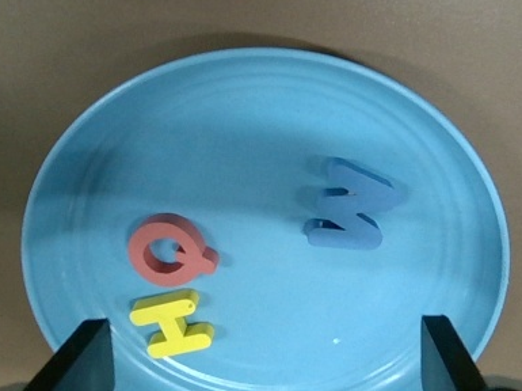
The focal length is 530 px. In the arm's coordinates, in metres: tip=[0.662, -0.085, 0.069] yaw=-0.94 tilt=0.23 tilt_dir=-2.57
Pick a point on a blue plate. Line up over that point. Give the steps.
Blue plate: pixel (220, 137)
Spot straight below the gripper: (278, 217)
Offset right in the image: about -0.022 m
Offset up in the image: about 0.037 m
Image right, in the arm's axes = (cos(yaw), sin(yaw)) = (cos(-0.94), sin(-0.94)) = (0.590, -0.808)
Image up, in the arm's axes = (-sin(yaw), cos(yaw)) = (0.808, 0.590)
Move = offset right * image right + offset up * image up = -0.022 * (0.590, -0.808) + 0.037 * (0.808, 0.590) = (0.017, 0.040) m
New position = tip + move = (0.662, -0.085) + (0.017, 0.040) = (0.679, -0.045) m
Distance to move = sqrt(0.017^2 + 0.040^2) = 0.043 m
Already lined up (within 0.02 m)? 0.043 >= 0.02, so no
